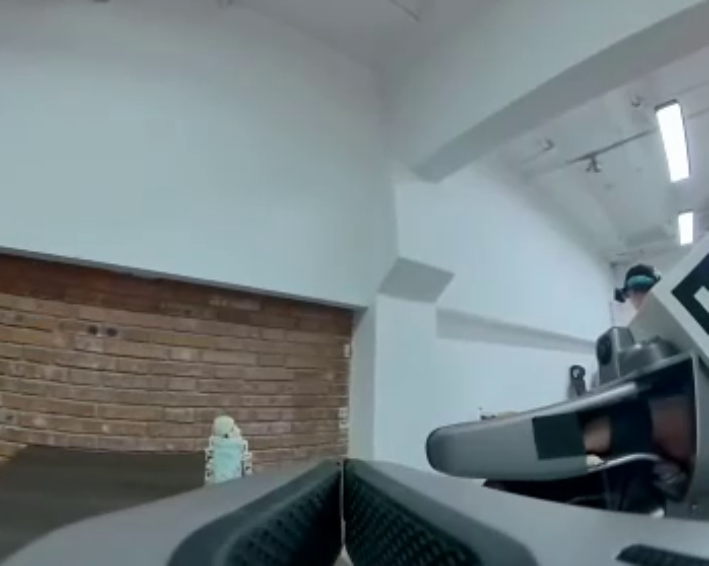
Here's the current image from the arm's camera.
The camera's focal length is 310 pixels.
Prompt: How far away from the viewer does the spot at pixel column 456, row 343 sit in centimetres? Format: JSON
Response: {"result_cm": 233}

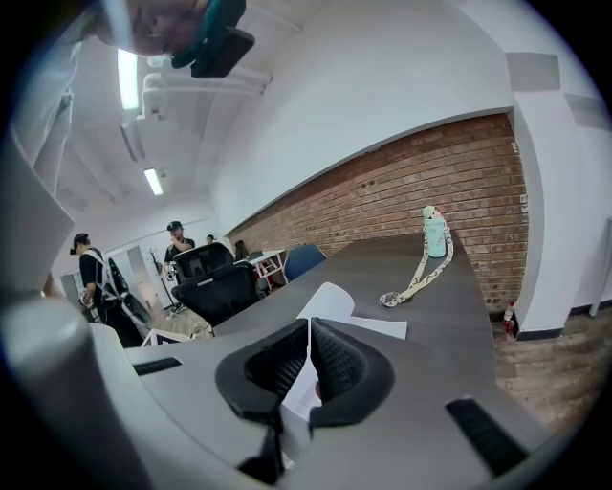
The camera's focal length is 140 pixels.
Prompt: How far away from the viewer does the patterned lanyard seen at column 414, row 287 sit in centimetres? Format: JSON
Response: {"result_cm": 47}

